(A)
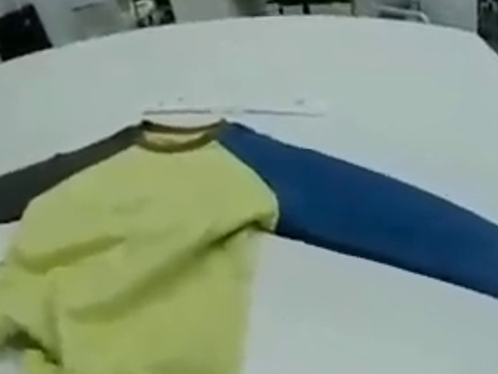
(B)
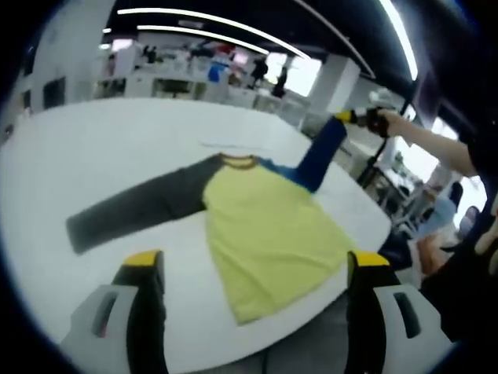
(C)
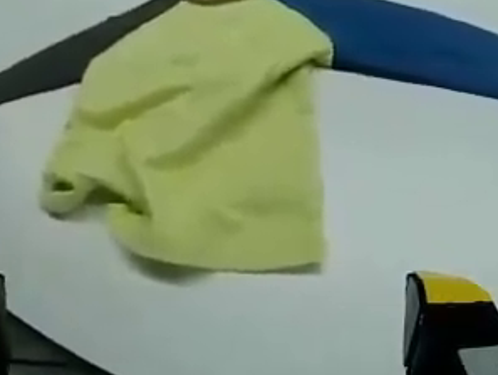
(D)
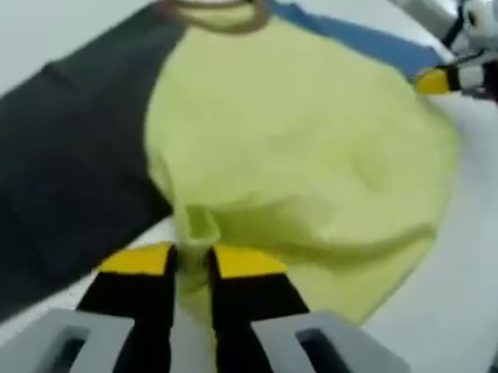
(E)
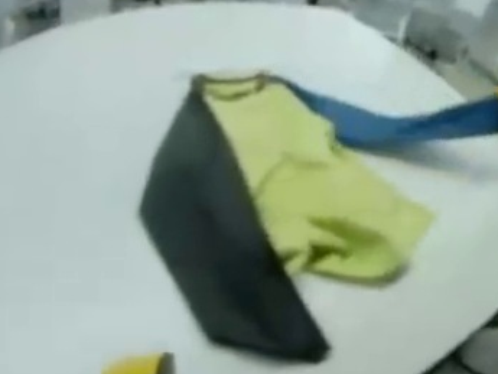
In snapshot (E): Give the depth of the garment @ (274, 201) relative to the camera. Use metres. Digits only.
0.339

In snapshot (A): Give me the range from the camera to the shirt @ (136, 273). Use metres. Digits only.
0.320

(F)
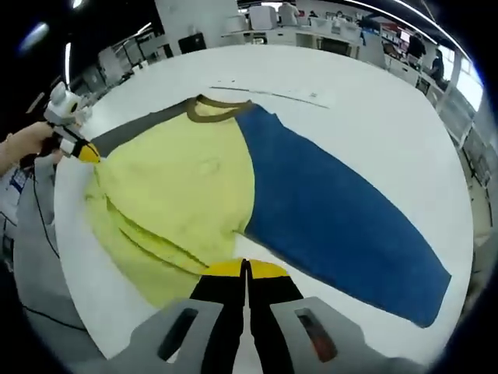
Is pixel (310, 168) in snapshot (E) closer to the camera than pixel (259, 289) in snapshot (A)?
No.

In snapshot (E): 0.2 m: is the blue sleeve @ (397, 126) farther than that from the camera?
Yes.

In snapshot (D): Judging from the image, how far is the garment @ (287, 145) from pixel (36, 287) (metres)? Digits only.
0.173

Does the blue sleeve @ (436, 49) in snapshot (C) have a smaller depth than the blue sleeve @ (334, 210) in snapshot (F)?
No.

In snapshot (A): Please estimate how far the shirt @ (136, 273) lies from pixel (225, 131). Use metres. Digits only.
0.256

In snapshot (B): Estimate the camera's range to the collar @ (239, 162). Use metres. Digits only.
0.527

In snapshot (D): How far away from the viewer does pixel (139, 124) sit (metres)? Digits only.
0.167

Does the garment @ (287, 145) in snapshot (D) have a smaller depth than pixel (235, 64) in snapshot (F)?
Yes.

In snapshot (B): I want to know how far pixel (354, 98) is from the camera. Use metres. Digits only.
3.675

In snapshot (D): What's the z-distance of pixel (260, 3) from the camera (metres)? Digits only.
0.303

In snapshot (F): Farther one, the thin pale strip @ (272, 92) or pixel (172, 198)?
thin pale strip @ (272, 92)

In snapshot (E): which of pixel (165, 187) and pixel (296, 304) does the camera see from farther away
pixel (165, 187)

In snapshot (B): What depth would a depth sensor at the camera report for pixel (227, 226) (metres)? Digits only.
0.326

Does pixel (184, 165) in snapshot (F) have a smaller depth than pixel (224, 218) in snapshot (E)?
Yes.

